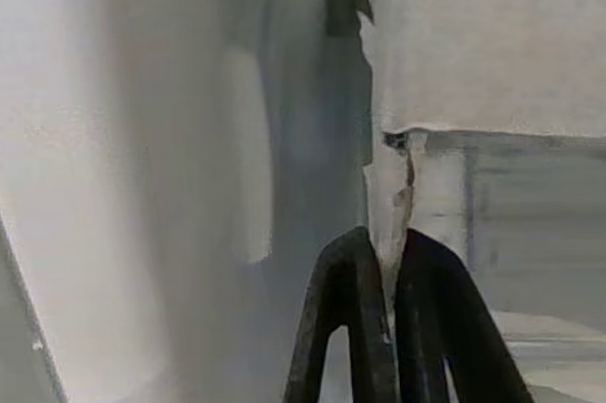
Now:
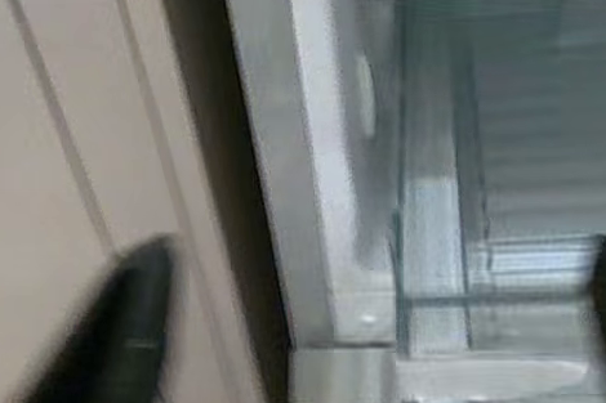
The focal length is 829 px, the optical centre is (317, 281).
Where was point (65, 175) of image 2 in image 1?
out of view
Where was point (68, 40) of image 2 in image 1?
out of view
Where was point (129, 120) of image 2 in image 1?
out of view
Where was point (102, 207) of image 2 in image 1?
out of view
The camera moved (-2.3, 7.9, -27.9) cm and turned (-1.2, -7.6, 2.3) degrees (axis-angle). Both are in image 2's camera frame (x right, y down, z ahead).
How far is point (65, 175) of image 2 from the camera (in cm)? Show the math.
In image 1: out of view, so can't triangulate
Depth by eye ≈ 43.4 cm
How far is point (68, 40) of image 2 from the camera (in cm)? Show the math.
In image 1: out of view, so can't triangulate
Depth by eye ≈ 37.3 cm
